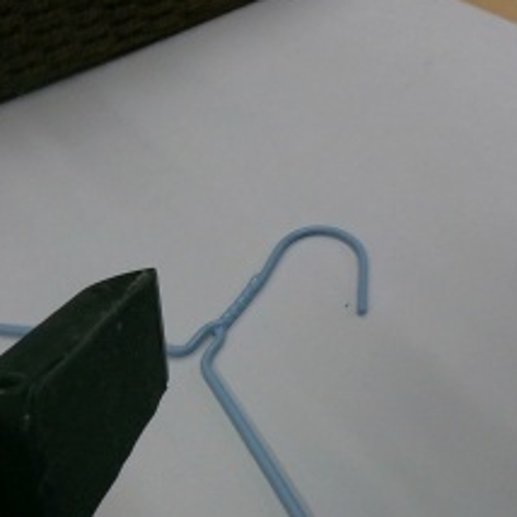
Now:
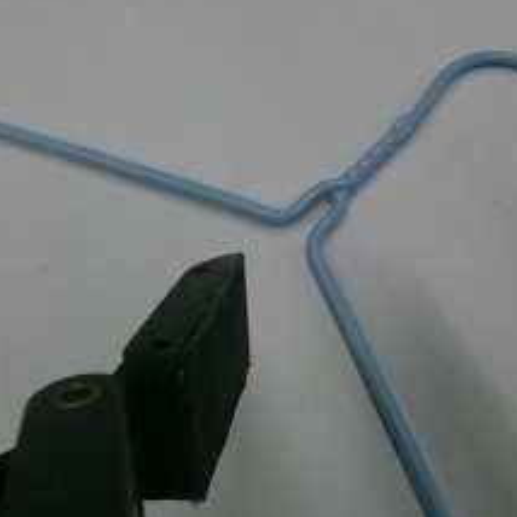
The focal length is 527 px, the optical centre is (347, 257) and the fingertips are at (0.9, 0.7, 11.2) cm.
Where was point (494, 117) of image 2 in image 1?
[313, 266]
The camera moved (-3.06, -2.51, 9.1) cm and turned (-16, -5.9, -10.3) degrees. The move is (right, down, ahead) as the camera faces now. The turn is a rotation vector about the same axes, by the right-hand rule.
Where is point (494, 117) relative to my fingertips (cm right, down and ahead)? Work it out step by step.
Match in image 1: (313, 266)
Lens distortion: small
Without the rotation = (313, 266) rotated by (16, 5.9, 10.3) degrees = (380, 115)
Disparity in x = 380 - 494 = -114 px
Pixels from centre = 380 - 347 = 33 px
Depth = (focal length * move right - pixels from centre * move ahead) / disparity = (527 * (-3.06) - 33 * 9.1) / (-114) = (-1612.62 - 300.3) / (-114) = -1912.92 / (-114) = 16.8 cm
Right of the camera = (x - centre x) * depth / focal length = (494 - 347) * 16.8 / 527 = 4.7 cm
Down from the camera = (y - centre y) * depth / focal length = (117 - 257) * 16.8 / 527 = -4.5 cm
Offset = (right, down, depth) - fingertips = (4.7, -4.5, 16.8) - (0.9, 0.7, 11.2) = (3.8, -5.2, 5.6) cm
Between the fingers? no
